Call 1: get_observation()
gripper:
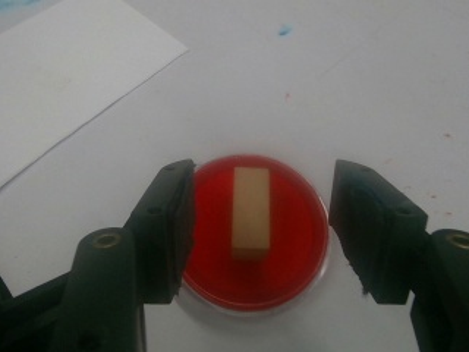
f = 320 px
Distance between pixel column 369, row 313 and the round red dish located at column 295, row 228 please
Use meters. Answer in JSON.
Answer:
{"estimate_m": 0.05}
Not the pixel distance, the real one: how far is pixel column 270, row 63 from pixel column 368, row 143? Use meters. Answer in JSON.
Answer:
{"estimate_m": 0.08}
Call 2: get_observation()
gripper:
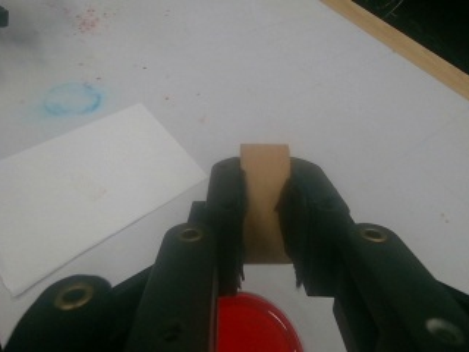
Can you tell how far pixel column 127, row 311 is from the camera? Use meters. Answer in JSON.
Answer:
{"estimate_m": 0.06}
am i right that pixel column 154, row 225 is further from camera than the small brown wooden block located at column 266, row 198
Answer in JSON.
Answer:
{"estimate": true}
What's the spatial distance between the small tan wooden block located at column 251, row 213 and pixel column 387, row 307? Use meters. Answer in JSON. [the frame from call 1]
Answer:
{"estimate_m": 0.08}
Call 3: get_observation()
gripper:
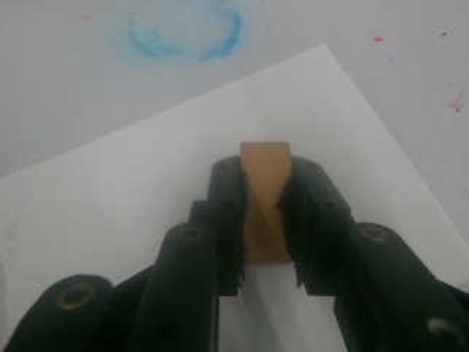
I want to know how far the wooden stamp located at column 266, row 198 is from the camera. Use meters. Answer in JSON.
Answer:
{"estimate_m": 0.09}
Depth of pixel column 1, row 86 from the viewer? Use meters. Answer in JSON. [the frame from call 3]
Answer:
{"estimate_m": 0.12}
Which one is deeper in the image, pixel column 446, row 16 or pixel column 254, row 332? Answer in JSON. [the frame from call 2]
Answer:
{"estimate": "pixel column 446, row 16"}
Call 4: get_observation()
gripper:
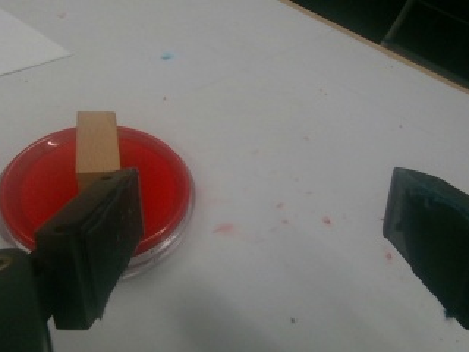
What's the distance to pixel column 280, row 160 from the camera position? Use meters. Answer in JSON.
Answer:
{"estimate_m": 0.20}
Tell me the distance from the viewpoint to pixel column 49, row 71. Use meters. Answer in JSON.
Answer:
{"estimate_m": 0.21}
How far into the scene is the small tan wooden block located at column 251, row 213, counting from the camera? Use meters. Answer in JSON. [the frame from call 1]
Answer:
{"estimate_m": 0.13}
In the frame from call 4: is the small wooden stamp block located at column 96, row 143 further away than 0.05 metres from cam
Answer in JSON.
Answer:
{"estimate": true}
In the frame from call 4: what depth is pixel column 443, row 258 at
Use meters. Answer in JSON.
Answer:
{"estimate_m": 0.07}
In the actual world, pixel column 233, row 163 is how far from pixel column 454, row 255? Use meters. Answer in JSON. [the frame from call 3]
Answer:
{"estimate_m": 0.09}
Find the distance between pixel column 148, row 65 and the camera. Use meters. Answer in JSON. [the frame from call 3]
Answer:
{"estimate_m": 0.13}
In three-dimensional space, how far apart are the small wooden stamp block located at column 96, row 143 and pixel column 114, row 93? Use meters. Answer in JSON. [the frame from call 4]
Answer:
{"estimate_m": 0.10}
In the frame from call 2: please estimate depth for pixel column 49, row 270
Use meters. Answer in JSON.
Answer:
{"estimate_m": 0.20}
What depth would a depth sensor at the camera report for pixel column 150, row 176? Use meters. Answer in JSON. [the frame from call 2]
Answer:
{"estimate_m": 0.26}
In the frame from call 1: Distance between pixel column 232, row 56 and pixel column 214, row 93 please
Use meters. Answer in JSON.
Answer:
{"estimate_m": 0.03}
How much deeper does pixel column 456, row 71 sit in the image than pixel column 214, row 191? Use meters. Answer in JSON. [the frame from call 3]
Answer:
{"estimate_m": 0.05}
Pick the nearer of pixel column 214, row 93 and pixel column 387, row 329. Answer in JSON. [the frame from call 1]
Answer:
{"estimate": "pixel column 387, row 329"}
